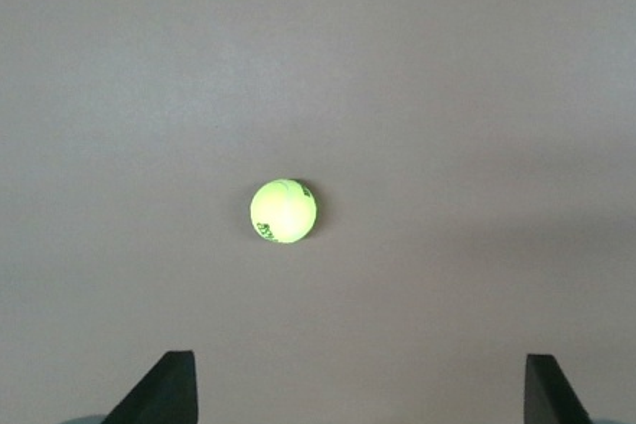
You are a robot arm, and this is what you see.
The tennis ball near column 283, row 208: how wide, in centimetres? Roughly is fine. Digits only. 7
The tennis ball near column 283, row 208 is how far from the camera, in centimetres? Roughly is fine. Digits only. 58
